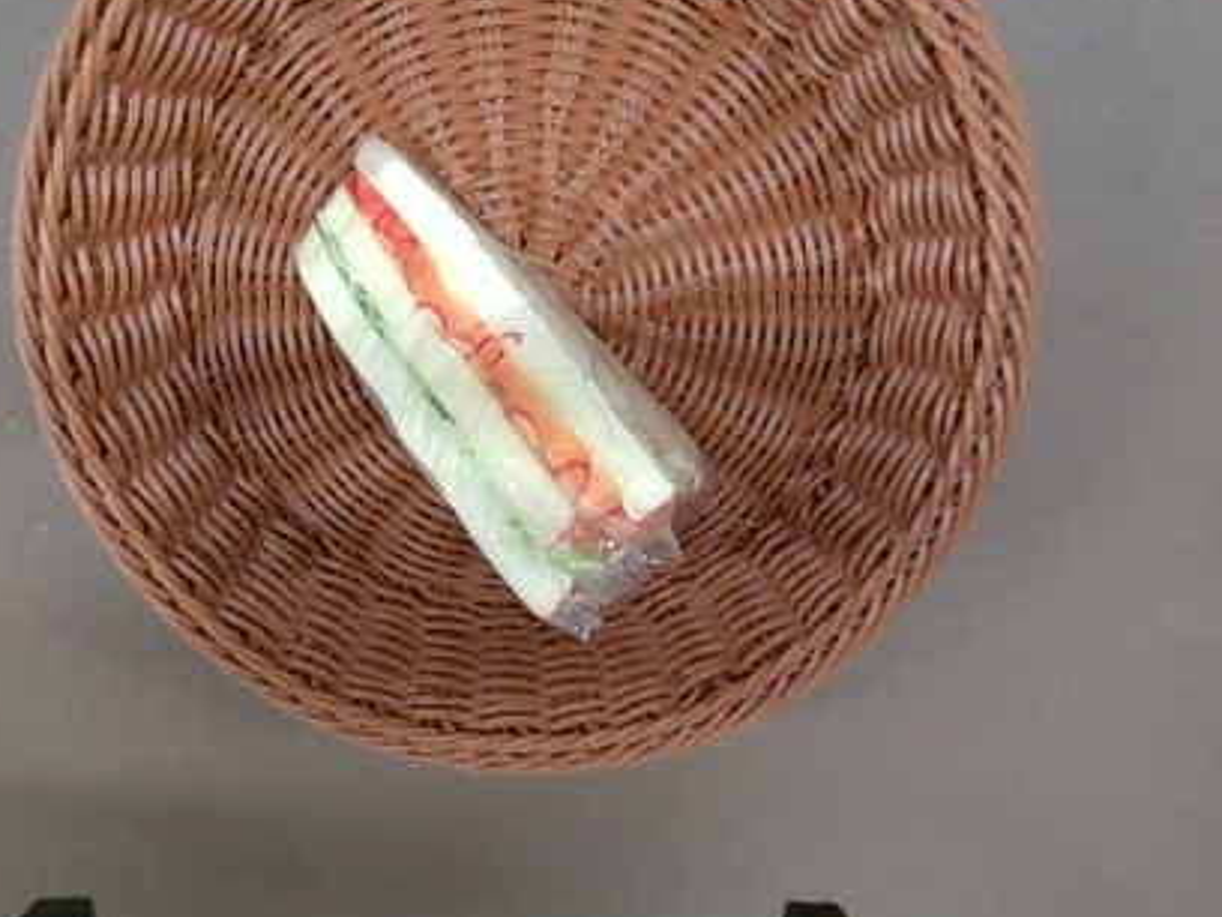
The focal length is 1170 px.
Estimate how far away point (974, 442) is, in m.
0.339
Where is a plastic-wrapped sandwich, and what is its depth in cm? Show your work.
Pixel: (564, 468)
Endpoints: (411, 454), (565, 307)
Size in the image = √((565 - 411)² + (454 - 307)²) = 213 px
Physical size ≈ 5.5 cm
Distance = focal length × physical size / size in the image = 1170 × 5.5 / 213 = 30.2 cm
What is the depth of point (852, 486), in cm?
37.3
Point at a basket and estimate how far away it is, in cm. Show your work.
Pixel: (678, 43)
Endpoints: (16, 290), (1034, 290)
Size in the image = 1034 - 16 = 1018 px
Physical size ≈ 28.8 cm
Distance = focal length × physical size / size in the image = 1170 × 28.8 / 1018 = 33.1 cm
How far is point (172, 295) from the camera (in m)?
0.369
